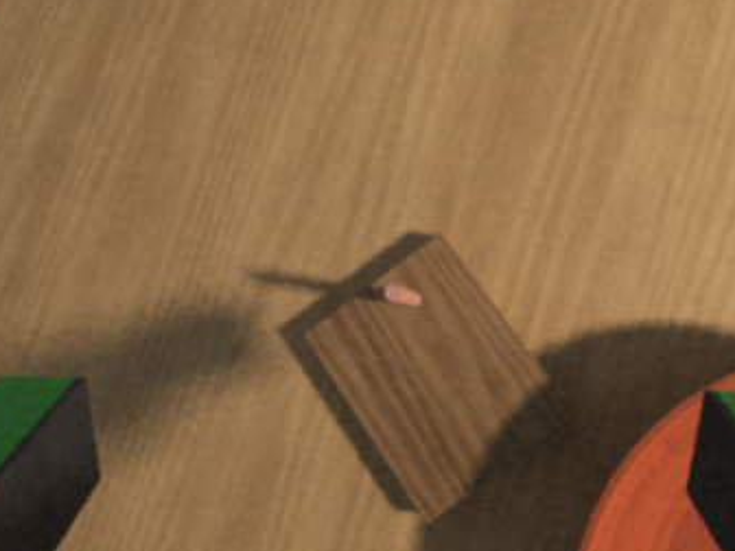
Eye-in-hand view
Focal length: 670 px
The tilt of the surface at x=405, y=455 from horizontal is 0°.
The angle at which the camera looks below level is 76°.
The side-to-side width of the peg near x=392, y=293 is 0.5 cm.
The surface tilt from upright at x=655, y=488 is 46°.
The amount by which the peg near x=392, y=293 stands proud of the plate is 4.0 cm.
